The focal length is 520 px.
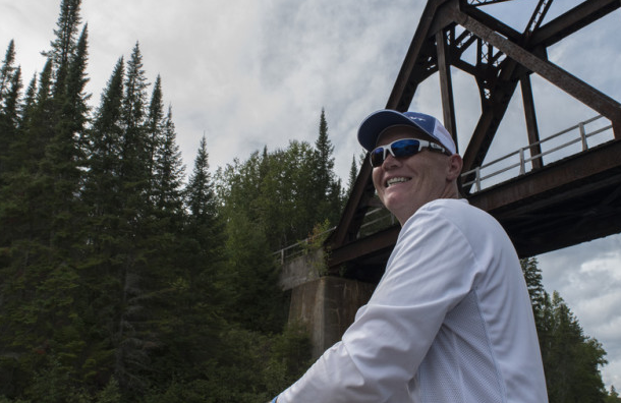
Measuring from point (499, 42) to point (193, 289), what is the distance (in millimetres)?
14233

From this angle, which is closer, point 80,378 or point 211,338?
point 80,378

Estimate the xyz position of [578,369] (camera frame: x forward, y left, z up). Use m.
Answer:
(60.63, -31.52, -19.79)

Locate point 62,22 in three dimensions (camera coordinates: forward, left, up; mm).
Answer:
(57180, 27117, 19553)

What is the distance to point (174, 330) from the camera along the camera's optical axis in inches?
760

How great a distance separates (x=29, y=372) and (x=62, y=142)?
329 inches

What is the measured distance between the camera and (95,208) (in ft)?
66.8

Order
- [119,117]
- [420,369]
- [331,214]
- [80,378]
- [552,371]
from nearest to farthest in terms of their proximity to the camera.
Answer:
[420,369]
[80,378]
[119,117]
[552,371]
[331,214]

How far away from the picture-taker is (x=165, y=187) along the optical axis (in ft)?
71.0

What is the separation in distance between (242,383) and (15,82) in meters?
71.8

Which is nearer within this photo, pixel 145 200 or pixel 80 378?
pixel 80 378

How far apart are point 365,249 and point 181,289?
7299 millimetres

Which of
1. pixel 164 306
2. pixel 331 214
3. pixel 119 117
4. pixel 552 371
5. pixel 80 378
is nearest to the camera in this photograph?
pixel 80 378

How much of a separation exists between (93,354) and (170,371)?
301 cm

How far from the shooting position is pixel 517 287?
5.55 ft

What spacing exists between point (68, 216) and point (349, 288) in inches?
473

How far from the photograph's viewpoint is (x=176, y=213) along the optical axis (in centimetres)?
2173

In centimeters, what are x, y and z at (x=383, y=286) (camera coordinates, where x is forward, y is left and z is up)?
(160, -23, -26)

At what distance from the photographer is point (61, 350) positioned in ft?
54.7

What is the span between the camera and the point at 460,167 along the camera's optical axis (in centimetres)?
232

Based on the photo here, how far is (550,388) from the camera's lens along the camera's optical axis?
1706 inches

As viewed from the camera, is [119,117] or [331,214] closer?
[119,117]

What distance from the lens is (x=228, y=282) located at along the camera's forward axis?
24.5 m
